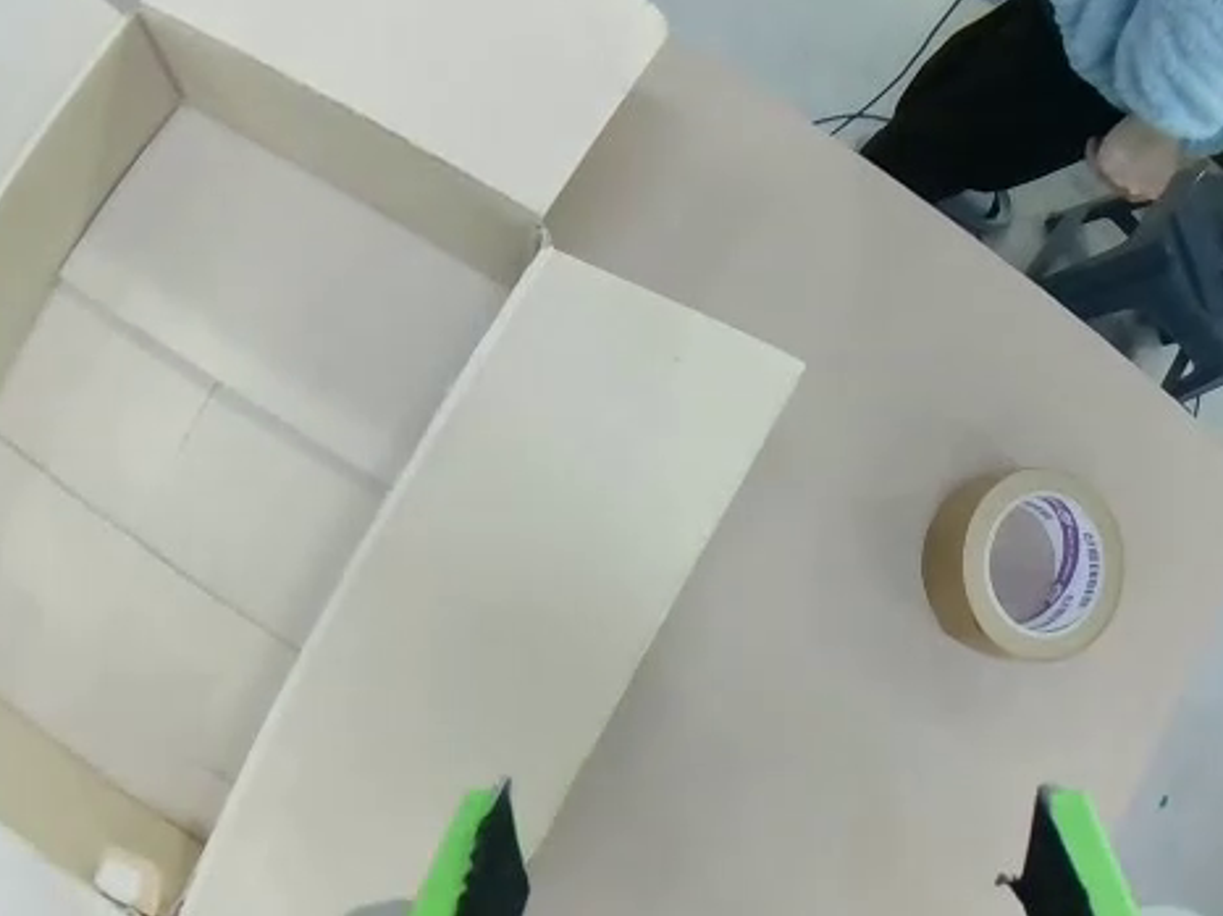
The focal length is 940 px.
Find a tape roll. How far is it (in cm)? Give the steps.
Pixel: (1045, 510)
Opposite edges: (1022, 471), (1022, 657)
Span in the image = 657 − 471 = 186 px
Actual span ≈ 10.3 cm
Distance = focal length × actual span ÷ span in the image = 940 × 10.3 ÷ 186 = 52.1 cm
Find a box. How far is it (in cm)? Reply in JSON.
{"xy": [282, 458], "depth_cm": 45.0}
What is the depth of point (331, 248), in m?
0.46
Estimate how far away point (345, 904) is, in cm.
36.0
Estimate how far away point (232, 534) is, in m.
0.44
